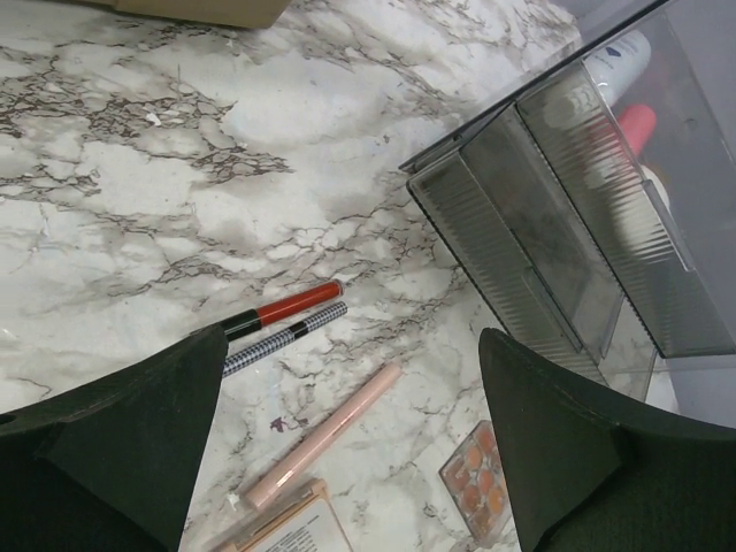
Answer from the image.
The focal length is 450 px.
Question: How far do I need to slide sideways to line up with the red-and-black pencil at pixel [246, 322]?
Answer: Left 2.6in.

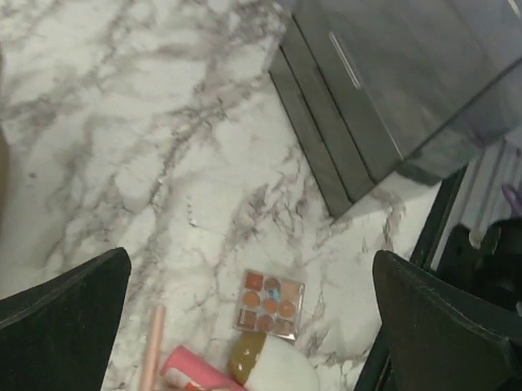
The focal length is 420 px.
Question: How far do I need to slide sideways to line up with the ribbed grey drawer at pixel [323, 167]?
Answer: Right 2.9in.

